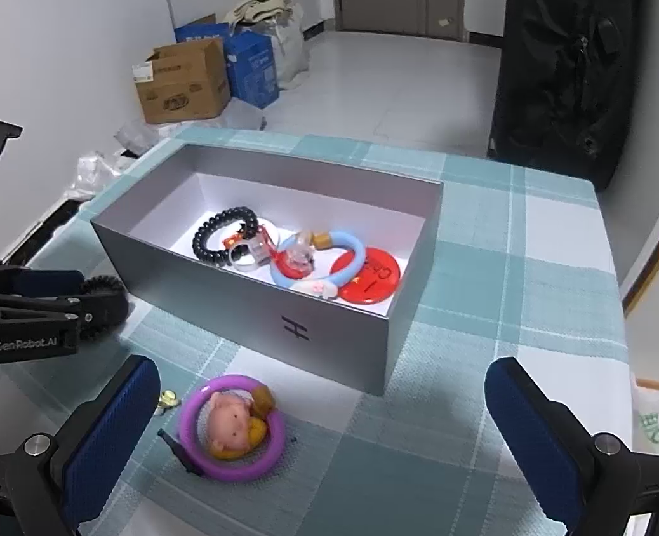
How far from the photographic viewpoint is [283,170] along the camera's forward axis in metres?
0.24

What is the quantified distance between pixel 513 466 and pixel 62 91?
123.2cm

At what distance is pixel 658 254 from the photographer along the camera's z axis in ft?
0.97

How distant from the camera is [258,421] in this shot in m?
0.17

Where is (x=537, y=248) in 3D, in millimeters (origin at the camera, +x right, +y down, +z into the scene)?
(143, -12, 242)

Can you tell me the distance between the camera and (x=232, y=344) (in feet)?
0.69

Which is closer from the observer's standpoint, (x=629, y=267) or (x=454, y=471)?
(x=454, y=471)

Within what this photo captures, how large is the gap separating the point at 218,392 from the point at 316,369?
0.05m

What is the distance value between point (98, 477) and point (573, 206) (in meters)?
0.33

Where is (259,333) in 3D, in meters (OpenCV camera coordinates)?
(-0.033, 0.032, 0.186)

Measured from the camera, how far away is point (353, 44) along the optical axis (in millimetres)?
1969

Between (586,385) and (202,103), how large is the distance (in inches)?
46.15

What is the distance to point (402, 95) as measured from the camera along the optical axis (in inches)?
56.29

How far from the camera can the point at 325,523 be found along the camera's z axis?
0.14m

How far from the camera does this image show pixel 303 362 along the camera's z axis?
188 mm

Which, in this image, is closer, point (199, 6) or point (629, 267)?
point (629, 267)

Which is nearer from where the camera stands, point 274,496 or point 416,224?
point 274,496

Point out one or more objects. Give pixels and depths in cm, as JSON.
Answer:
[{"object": "doll", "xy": [232, 427], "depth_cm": 15.5}, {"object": "grey box", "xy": [251, 300], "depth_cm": 16.7}]
